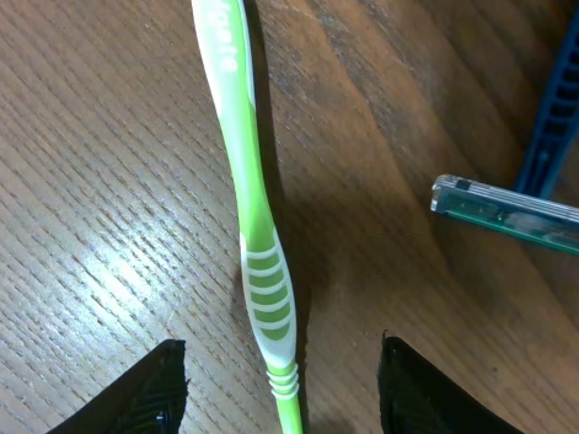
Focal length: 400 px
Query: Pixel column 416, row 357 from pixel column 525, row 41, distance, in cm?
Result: I get 9.0 centimetres.
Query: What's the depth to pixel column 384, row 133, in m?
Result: Depth: 0.113 metres.
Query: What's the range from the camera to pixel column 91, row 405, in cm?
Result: About 6.1 centimetres.
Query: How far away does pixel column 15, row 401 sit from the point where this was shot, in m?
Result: It's 0.123 metres away.
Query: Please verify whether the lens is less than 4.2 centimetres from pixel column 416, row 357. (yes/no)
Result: No.
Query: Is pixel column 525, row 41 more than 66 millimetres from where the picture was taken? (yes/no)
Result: Yes.
